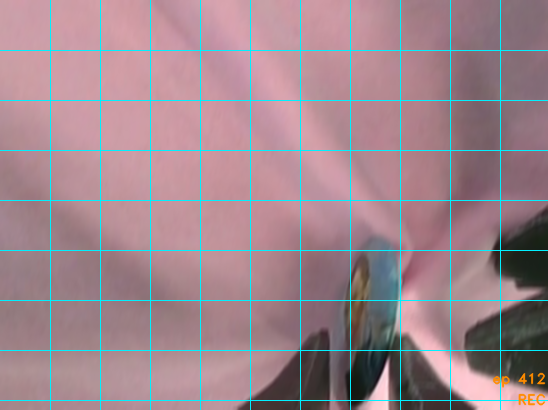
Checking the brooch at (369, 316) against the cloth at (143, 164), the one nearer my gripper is the brooch.
